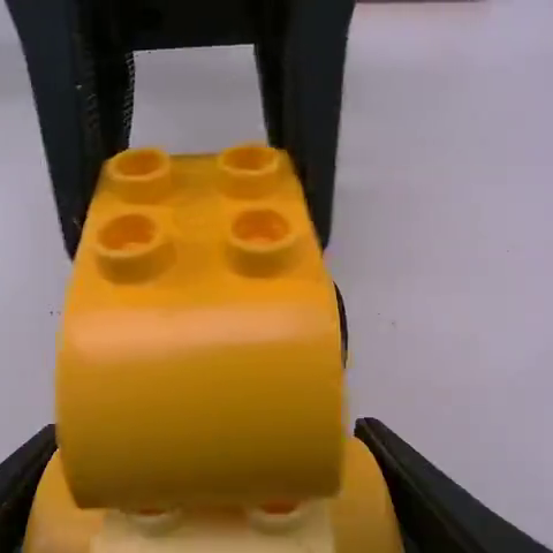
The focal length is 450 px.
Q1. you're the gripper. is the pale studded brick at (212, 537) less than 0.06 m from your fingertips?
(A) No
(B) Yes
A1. (B) Yes

